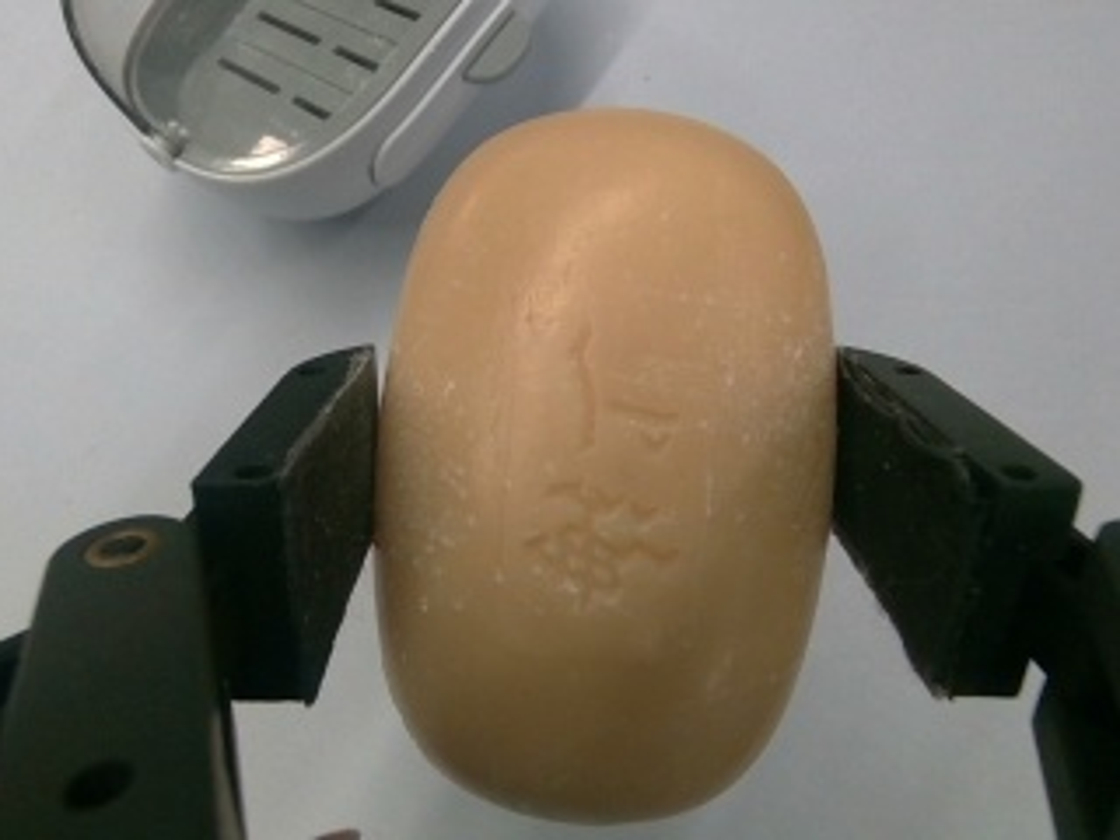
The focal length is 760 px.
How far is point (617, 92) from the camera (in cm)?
22.0
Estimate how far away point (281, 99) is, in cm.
18.4
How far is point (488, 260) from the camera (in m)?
0.086
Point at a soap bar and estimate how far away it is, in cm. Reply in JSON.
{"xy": [607, 446], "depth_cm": 7.9}
